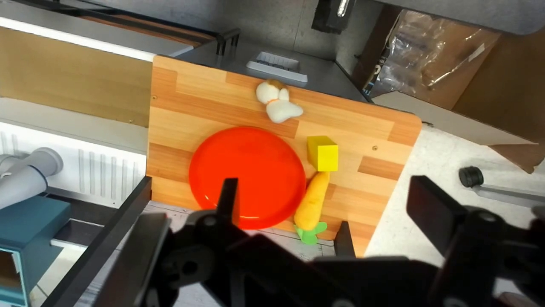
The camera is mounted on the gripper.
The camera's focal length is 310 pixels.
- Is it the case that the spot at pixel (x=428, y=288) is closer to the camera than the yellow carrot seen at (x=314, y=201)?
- Yes.
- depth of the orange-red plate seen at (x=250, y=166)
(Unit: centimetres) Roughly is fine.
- 49 cm.
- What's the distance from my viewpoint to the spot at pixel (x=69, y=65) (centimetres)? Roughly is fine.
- 54 cm.
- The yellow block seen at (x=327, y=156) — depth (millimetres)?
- 437 mm.
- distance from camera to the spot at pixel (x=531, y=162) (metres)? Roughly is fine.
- 0.67 m.
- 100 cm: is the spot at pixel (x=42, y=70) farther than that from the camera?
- No.
